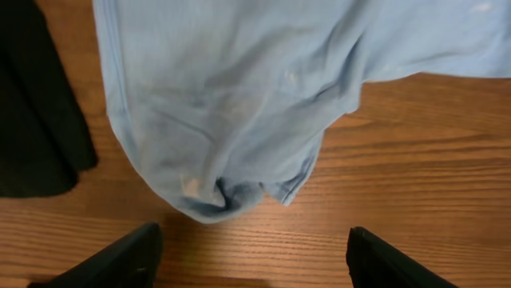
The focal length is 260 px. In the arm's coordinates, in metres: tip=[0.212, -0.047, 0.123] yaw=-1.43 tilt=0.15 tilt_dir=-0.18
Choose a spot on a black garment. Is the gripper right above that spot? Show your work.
Black garment: at (46, 149)
Spot straight below the gripper: (248, 136)
Offset right in the image ≈ -0.161 m
Offset up in the image ≈ -0.005 m
Image right, in the arm's axes = (cos(yaw), sin(yaw)) = (cos(-1.43), sin(-1.43)) = (0.140, -0.990)
Image up, in the arm's axes = (-sin(yaw), cos(yaw)) = (0.990, 0.140)
Move = offset right · image right + offset up · image up = -0.161 · (0.140, -0.990) + (-0.005) · (0.990, 0.140) = (-0.027, 0.159) m
New position = tip + move = (0.212, -0.047) + (-0.027, 0.159) = (0.185, 0.112) m
Length of the move = √((-0.027)² + 0.159²) = 0.161 m
Lined up (within 0.02 m)? 0.161 ≥ 0.02, so no
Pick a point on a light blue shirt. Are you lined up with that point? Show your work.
Light blue shirt: at (235, 74)
Spot straight below the gripper: (248, 136)
Offset right in the image ≈ -0.010 m
Offset up in the image ≈ 0.051 m
Image right, in the arm's axes = (cos(yaw), sin(yaw)) = (cos(-1.43), sin(-1.43)) = (0.140, -0.990)
Image up, in the arm's axes = (-sin(yaw), cos(yaw)) = (0.990, 0.140)
Move = offset right · image right + offset up · image up = -0.010 · (0.140, -0.990) + 0.051 · (0.990, 0.140) = (0.049, 0.017) m
New position = tip + move = (0.212, -0.047) + (0.049, 0.017) = (0.261, -0.030) m
Length of the move = √(0.049² + 0.017²) = 0.052 m
Lined up (within 0.02 m)? 0.052 ≥ 0.02, so no
